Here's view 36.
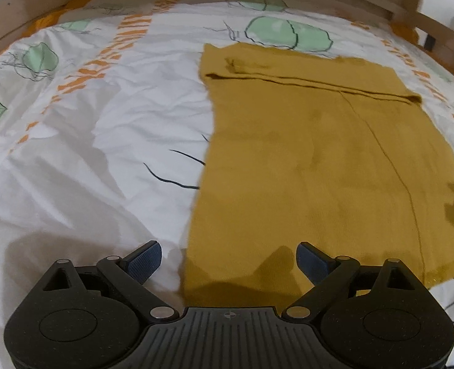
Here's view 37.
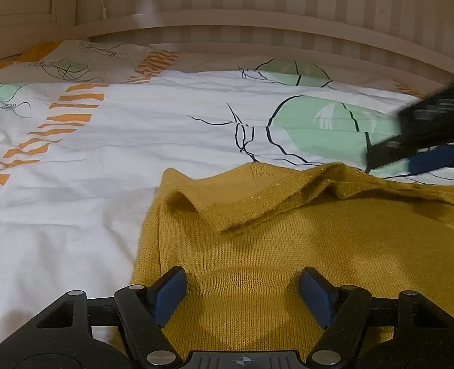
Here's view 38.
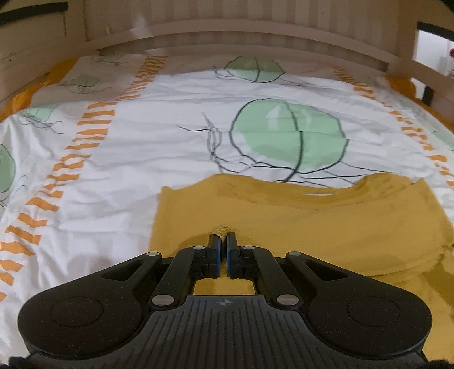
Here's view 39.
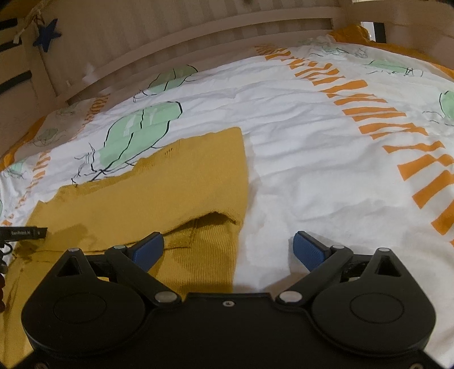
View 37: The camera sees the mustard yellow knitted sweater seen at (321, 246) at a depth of 152 mm.
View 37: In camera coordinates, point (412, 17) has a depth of 864 mm.
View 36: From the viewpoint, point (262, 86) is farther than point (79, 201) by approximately 159 mm.
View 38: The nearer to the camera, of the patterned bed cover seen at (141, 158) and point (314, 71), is the patterned bed cover seen at (141, 158).
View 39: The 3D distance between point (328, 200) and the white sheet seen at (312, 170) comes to 40 mm.
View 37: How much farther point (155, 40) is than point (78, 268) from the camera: 898 mm.
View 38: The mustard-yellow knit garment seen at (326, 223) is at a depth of 227 mm.
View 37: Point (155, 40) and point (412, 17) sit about 1111 mm from each other.
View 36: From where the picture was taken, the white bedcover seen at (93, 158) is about 196 mm away.
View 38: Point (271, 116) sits 422 mm from the camera.
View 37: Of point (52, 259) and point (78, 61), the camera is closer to point (52, 259).
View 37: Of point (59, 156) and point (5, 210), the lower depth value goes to point (5, 210).
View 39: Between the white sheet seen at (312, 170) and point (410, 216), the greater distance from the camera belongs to the white sheet seen at (312, 170).
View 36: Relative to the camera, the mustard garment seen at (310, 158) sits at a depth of 214 mm.
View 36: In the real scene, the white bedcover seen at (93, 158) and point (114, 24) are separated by 600 mm, point to point.
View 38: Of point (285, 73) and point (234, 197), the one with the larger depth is point (285, 73).
